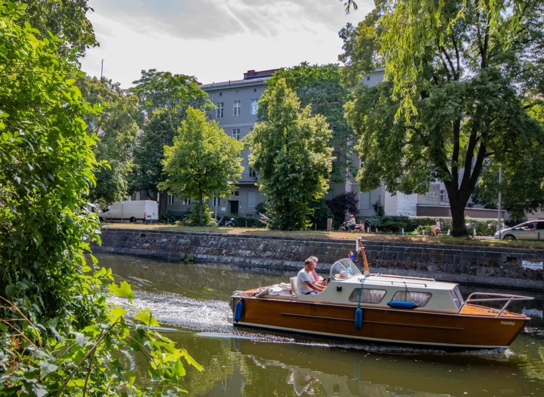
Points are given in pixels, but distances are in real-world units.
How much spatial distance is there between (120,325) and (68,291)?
1.48 metres

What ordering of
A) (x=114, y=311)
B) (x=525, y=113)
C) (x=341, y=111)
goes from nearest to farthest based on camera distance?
(x=114, y=311) < (x=525, y=113) < (x=341, y=111)

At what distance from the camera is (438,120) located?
21.5 meters

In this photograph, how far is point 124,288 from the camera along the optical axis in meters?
3.01

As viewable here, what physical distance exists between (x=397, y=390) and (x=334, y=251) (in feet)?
54.0

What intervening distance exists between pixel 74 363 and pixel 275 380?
6.48 m

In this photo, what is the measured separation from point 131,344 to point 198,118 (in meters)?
35.2

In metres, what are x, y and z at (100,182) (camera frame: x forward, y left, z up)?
(38.56, 14.24, 1.29)

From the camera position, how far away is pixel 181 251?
2988 centimetres

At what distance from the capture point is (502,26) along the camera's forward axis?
23.4ft

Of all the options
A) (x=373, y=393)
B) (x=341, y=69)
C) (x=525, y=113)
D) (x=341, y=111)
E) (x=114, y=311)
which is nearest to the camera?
(x=114, y=311)

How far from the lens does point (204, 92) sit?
4975 cm

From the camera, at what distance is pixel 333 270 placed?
40.7ft

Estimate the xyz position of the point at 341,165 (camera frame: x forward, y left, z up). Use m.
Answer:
(42.69, -6.41, 3.07)

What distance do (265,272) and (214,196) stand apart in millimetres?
13387

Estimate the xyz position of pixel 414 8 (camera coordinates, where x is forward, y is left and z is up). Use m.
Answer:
(7.67, -2.35, 3.14)

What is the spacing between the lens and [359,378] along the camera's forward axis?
9219 millimetres

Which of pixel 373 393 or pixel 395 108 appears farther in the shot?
pixel 395 108

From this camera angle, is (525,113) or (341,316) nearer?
(341,316)

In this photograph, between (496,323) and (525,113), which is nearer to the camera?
(496,323)

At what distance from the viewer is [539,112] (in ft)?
76.8

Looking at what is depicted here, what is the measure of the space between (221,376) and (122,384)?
16.1 feet

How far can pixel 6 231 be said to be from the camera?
3.82 m
